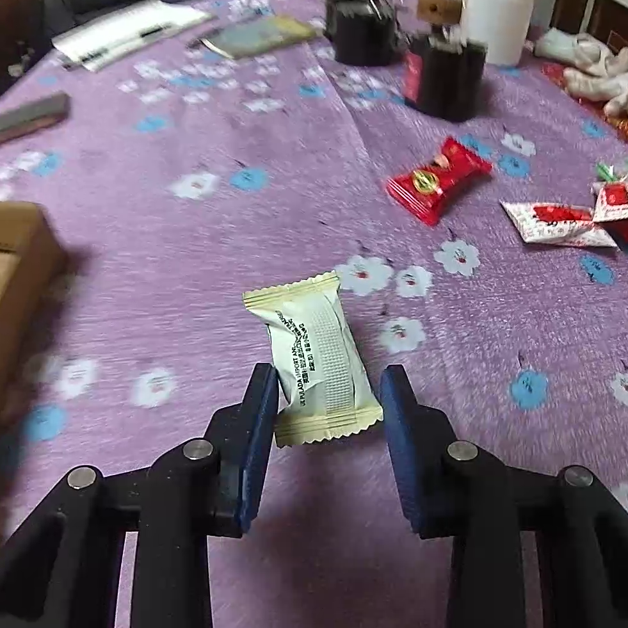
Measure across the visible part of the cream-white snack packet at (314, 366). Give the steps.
Physical span ≈ 5.3 cm
Edge pixels: (294, 283), (332, 438)
Span in pixels = √((332 - 294)² + (438 - 283)²) = 160 px
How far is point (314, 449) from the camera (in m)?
0.133
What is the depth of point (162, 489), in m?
0.064
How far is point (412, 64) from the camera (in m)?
0.253
